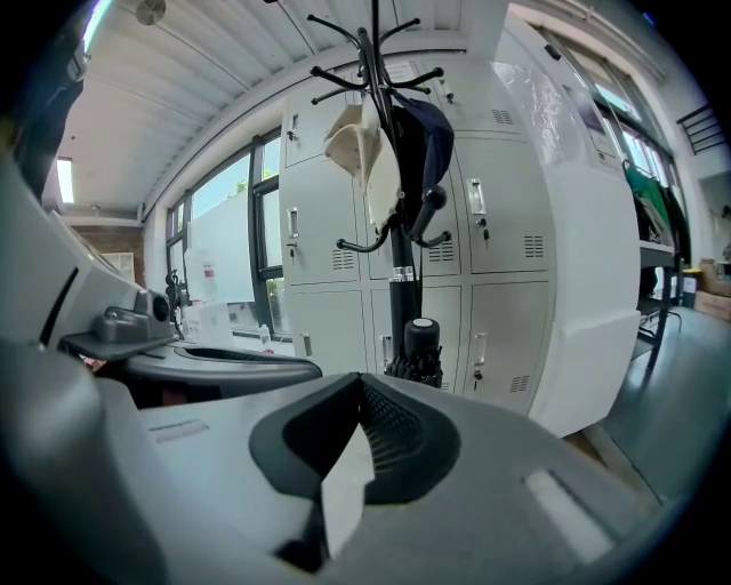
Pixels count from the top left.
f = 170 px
How far into the scene is the folded black umbrella at <419, 350>, counting from the camera? (Unit: cm)
Answer: 19.0
How far into the scene is the surface at <380, 242>, counting from the camera? (Unit: cm)
Answer: 28.7
How far into the scene is the surface at <289, 203>, counting from the camera? (Unit: cm)
Answer: 54.2
How far into the scene is the surface at <250, 181>, counting from the camera? (Unit: cm)
Answer: 132.0
How far into the scene is the surface at <344, 353>, counting from the camera? (Unit: cm)
Answer: 55.6
